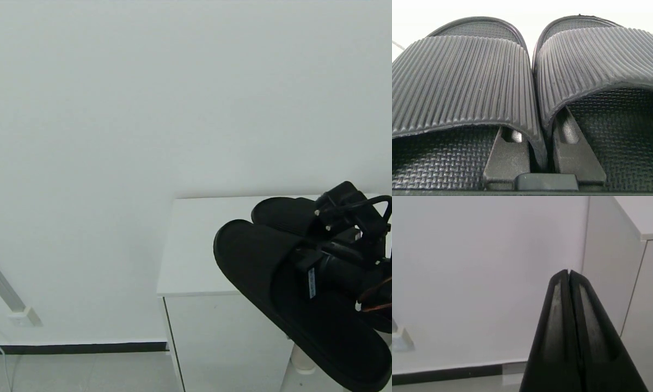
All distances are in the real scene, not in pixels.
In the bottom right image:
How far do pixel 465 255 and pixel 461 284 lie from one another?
0.321 feet

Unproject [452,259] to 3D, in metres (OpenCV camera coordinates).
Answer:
(-0.175, -0.085, 0.689)

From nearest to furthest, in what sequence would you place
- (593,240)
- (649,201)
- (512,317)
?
(649,201) → (593,240) → (512,317)

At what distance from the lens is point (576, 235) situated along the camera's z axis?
0.654 meters

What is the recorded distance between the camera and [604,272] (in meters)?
0.521

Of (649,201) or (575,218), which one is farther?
(575,218)

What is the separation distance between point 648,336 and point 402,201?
0.564 m

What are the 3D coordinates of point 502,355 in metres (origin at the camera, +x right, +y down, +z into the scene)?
(-0.070, 0.222, 0.984)

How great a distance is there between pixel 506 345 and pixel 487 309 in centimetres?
19.6

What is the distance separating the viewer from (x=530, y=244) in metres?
0.666

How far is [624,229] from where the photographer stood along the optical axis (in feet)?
1.286

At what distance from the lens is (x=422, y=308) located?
0.798 metres

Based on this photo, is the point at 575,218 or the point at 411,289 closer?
the point at 575,218

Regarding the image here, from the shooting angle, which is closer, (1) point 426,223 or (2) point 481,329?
(1) point 426,223

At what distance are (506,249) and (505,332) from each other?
1.069 ft

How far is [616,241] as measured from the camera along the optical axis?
441mm

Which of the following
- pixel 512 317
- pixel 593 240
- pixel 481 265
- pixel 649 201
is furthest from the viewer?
pixel 512 317

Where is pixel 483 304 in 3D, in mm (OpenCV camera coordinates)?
(-112, 29, 800)

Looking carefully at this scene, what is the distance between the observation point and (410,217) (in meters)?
0.609

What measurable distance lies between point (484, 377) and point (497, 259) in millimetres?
548

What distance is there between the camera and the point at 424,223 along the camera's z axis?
2.032 ft

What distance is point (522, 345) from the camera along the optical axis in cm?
95.3

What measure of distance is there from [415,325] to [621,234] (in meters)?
0.677
